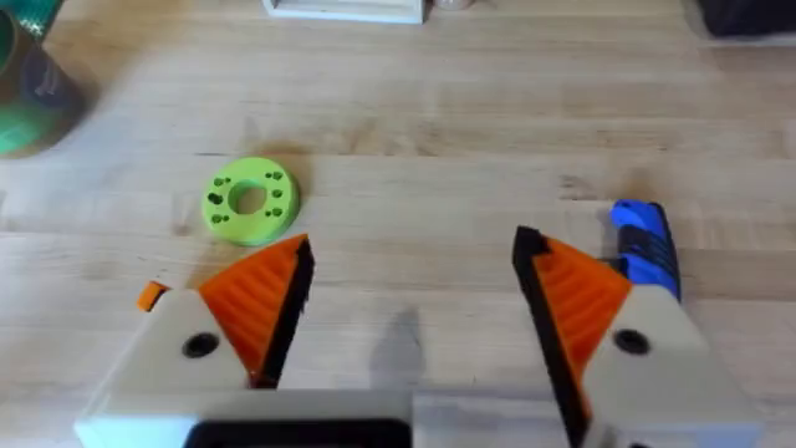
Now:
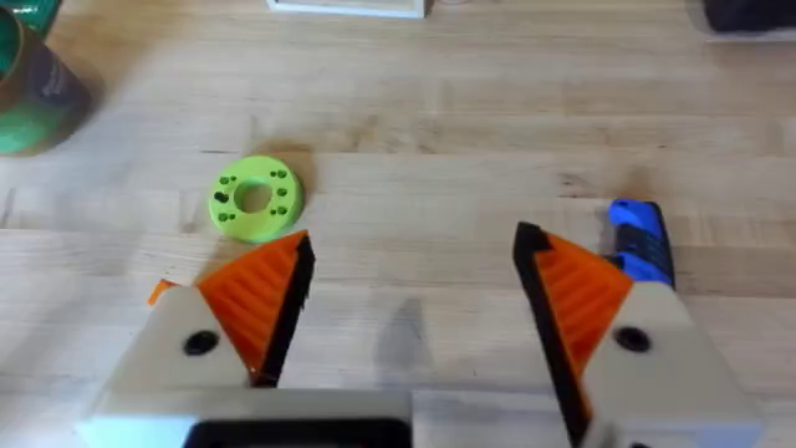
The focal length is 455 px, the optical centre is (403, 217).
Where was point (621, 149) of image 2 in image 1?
[621, 152]
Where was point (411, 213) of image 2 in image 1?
[408, 215]
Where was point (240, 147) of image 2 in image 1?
[235, 149]
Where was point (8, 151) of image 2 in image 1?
[1, 151]
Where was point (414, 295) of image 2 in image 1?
[412, 299]
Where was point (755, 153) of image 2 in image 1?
[757, 156]
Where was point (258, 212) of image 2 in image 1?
[252, 213]
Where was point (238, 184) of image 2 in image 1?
[232, 186]
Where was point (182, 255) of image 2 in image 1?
[174, 258]
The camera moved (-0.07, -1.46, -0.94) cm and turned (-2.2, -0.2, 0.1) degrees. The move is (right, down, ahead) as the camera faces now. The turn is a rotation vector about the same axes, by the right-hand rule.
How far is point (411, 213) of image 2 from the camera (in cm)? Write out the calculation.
Match in image 1: (408, 215)
Lens distortion: small
Without the rotation = (408, 215) rotated by (2.2, 0.2, -0.1) degrees = (410, 198)
Parallax in y = 198 - 213 = -15 px
Pixels from centre = 198 - 217 = -19 px
Depth = (focal length × move down - pixels from centre × move ahead) / parallax = (455 × (-1.46) - (-19) × (-0.94)) / (-15) = (-664.3 - 17.86) / (-15) = -682.16 / (-15) = 45.5 cm
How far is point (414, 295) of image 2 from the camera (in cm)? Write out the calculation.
Match in image 1: (412, 299)
Lens distortion: small
Without the rotation = (412, 299) rotated by (2.2, 0.2, -0.1) degrees = (414, 281)
Parallax in y = 281 - 295 = -14 px
Pixels from centre = 281 - 217 = 64 px
Depth = (focal length × move down - pixels from centre × move ahead) / parallax = (455 × (-1.46) - 64 × (-0.94)) / (-14) = (-664.3 - (-60.16)) / (-14) = -604.14 / (-14) = 43.2 cm
